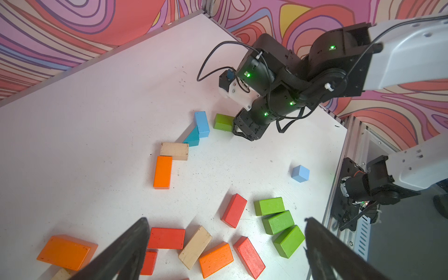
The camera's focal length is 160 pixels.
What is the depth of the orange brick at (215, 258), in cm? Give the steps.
Actual span ≈ 5.8 cm
Edge pixels: (201, 267), (230, 250)
Span in the image = sqrt((230 - 201)^2 + (267 - 250)^2) = 34 px
Depth = focal length * actual span / span in the image = 160 * 5.8 / 34 = 27.3 cm
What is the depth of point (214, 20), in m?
0.656
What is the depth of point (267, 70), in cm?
23.9
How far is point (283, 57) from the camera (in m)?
0.236
